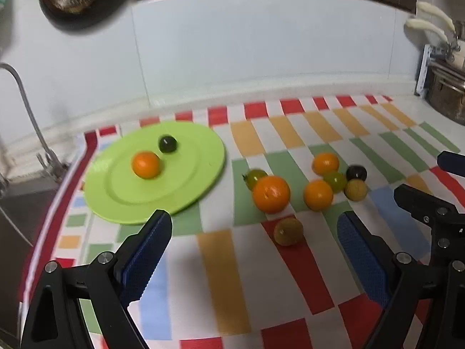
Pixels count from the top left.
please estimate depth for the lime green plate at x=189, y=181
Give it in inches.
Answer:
10.5 in
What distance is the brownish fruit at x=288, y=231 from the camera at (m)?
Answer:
0.192 m
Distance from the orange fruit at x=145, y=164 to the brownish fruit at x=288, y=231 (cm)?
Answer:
19.6 cm
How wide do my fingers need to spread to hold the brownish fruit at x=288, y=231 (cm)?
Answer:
2.9 cm
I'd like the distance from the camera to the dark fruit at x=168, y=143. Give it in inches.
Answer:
12.4 in
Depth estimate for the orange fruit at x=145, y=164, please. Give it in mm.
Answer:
262 mm
